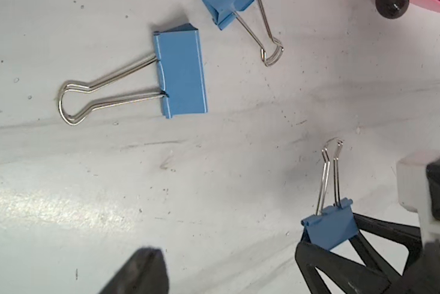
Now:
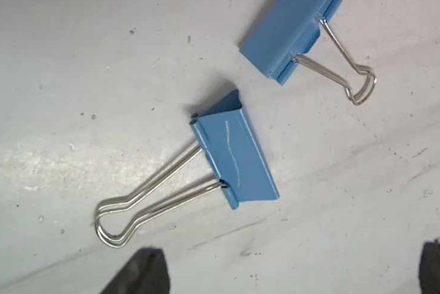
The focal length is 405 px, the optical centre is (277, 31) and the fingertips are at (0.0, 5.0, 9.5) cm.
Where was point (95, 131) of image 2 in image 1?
[80, 20]
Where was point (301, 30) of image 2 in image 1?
out of view
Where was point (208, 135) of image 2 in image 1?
[164, 49]
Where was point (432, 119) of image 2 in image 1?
[313, 97]
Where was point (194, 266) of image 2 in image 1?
[123, 165]
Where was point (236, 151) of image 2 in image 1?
[181, 68]
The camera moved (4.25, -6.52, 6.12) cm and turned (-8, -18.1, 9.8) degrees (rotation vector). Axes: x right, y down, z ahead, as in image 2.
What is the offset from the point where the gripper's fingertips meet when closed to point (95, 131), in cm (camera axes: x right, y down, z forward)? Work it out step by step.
In image 1: (80, 20)
Lens distortion: small
Corrected for the turn = (80, 20) rotated by (8, 18.1, -9.8) degrees = (216, -13)
Shift in y = -13 − 131 = -144 px
Pixels from centre = -13 − 31 = -44 px
Depth = (focal length × move down − pixels from centre × move ahead) ÷ shift = (405 × (-6.52) − (-44) × 6.12) ÷ (-144) = (-2640.6 − (-269.28)) ÷ (-144) = -2371.32 ÷ (-144) = 16.5 cm
Right of the camera ≈ -7.4 cm
Down from the camera ≈ 3.8 cm
Offset = (right, down, depth) − fingertips = (-7.4, 3.8, 16.5) − (0.0, 5.0, 9.5) = (-7.4, -1.2, 7.0) cm
Is that point where the fingertips would close? no
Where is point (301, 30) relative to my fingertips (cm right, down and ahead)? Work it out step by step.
In image 1: out of view, so can't triangulate
Depth by eye ≈ 18.9 cm
Right of the camera = (x − centre x) × depth ÷ focal length = (301 − 277) × 18.9 ÷ 405 = 1.1 cm
Down from the camera = (y − centre y) × depth ÷ focal length = (30 − 31) × 18.9 ÷ 405 = 0.0 cm
Offset = (right, down, depth) − fingertips = (1.1, 0.0, 18.9) − (0.0, 5.0, 9.5) = (1.1, -5.0, 9.4) cm
Is that point where the fingertips would close? no
